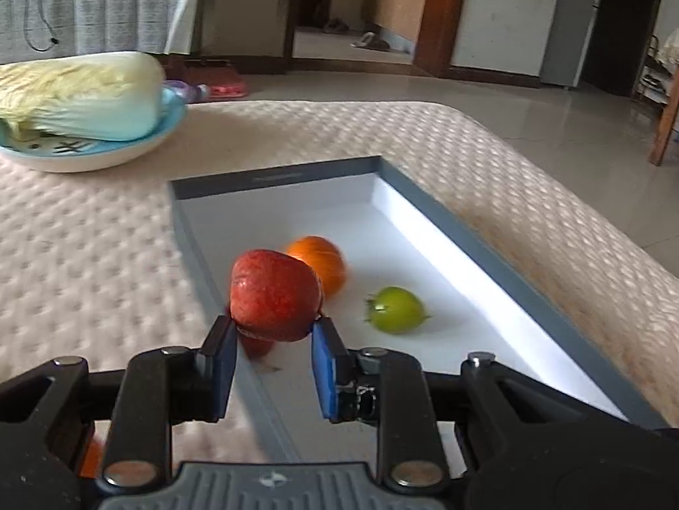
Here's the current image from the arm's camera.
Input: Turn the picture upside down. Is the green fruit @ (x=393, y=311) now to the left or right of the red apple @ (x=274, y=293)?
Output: left
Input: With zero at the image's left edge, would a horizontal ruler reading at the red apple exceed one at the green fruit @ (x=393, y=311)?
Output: no
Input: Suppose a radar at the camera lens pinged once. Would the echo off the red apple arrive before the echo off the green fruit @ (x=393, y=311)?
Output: yes
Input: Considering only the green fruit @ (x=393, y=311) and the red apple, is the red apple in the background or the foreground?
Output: the foreground
